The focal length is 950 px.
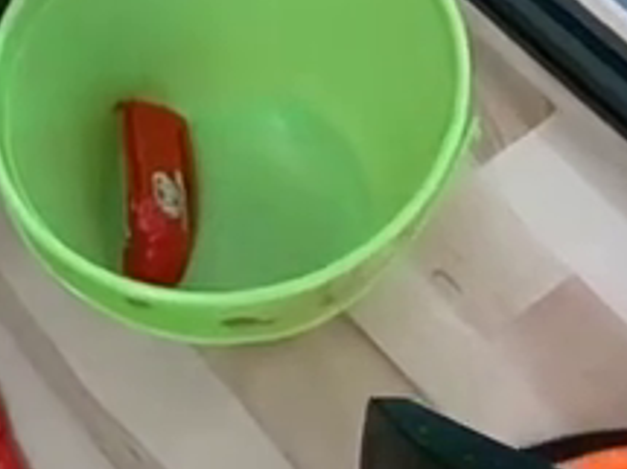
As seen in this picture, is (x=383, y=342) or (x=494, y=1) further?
(x=494, y=1)

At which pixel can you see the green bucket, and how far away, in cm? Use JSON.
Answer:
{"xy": [226, 120], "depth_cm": 41.2}

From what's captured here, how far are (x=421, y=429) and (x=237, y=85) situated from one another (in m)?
0.321

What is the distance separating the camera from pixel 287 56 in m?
0.384

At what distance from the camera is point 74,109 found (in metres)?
0.364

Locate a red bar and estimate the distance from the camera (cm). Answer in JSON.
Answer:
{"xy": [153, 184], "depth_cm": 37.9}

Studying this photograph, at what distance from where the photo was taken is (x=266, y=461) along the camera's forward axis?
368mm

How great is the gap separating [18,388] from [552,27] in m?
0.261

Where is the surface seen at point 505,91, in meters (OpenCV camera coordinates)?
(0.075, -0.058, 0.422)

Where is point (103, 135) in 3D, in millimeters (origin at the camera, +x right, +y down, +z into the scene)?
(-86, -41, 385)

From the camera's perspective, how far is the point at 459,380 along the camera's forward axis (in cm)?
38.1

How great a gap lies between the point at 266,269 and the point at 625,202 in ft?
0.460

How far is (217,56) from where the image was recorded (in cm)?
39.1

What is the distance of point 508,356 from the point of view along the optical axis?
1.261 ft

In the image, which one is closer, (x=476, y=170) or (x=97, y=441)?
(x=97, y=441)

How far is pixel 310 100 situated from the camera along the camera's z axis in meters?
0.399

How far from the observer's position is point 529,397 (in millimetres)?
379

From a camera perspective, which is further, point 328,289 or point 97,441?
point 97,441

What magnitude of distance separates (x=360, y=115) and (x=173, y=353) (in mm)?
118
